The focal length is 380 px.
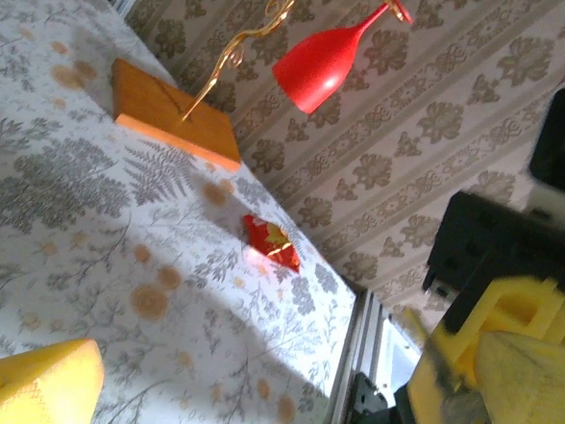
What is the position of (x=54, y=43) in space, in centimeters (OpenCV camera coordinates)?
(-29.8, -22.0, 48.5)

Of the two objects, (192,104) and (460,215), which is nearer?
(460,215)

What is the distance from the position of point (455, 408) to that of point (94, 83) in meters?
0.549

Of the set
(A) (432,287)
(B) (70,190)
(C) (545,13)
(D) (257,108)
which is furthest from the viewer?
(D) (257,108)

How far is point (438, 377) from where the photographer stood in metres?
0.109

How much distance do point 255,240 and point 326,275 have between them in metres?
0.183

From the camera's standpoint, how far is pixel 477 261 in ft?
0.519

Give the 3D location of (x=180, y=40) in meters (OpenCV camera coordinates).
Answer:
(-0.190, -0.317, 0.692)

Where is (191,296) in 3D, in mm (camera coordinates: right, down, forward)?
(-102, 95, 420)

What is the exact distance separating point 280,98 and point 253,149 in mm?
110

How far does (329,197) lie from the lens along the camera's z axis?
706mm

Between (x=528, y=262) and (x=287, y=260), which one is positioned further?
(x=287, y=260)

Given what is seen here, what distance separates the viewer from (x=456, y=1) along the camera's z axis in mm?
537

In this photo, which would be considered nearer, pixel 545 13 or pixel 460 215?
pixel 460 215

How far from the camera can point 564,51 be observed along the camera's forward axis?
519 millimetres

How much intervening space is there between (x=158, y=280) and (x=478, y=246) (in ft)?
1.083

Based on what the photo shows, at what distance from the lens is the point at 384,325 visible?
2.355ft

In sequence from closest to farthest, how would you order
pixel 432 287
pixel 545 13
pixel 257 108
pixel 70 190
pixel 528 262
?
pixel 528 262 < pixel 432 287 < pixel 70 190 < pixel 545 13 < pixel 257 108

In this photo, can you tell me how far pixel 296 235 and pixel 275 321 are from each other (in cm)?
20.1

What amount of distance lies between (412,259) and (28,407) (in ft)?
2.280

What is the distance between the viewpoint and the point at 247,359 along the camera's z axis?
16.83 inches

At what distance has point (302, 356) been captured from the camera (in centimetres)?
49.9

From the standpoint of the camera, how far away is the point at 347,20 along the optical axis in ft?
1.939
